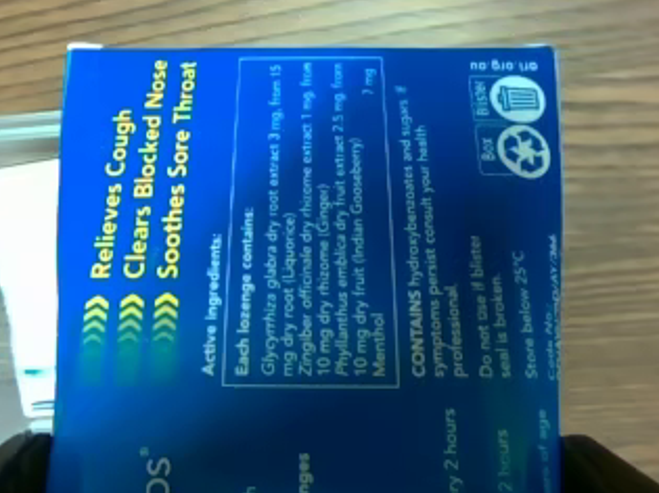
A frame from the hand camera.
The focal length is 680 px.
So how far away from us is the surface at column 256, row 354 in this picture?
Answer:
about 0.095m
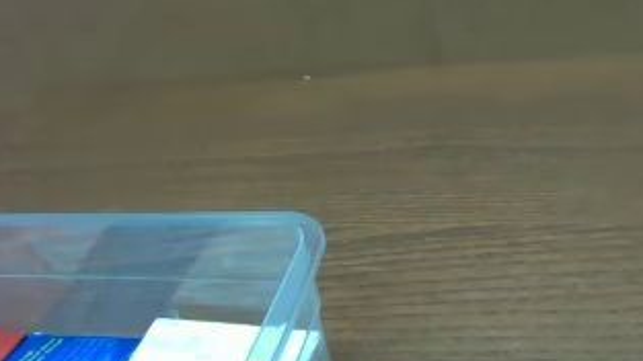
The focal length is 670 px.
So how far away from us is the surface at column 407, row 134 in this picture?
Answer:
about 0.520m
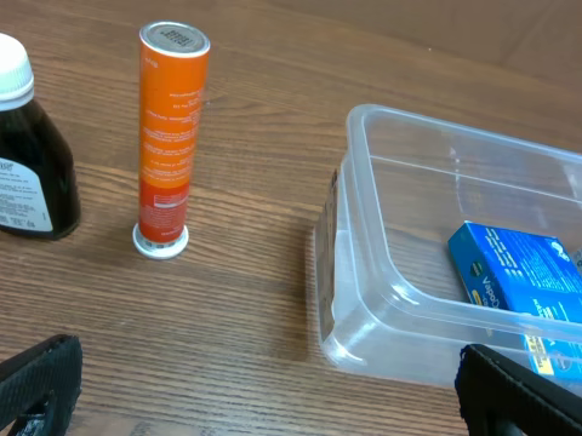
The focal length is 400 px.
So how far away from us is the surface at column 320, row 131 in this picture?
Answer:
about 0.375m
